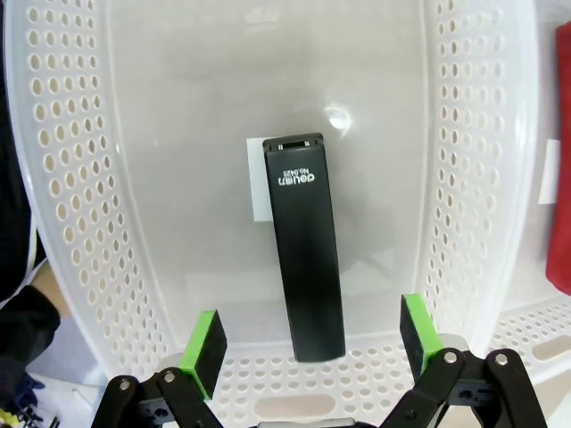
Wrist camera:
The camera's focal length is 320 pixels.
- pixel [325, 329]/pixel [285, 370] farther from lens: pixel [285, 370]
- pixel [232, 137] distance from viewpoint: 174mm
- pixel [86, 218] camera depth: 143mm
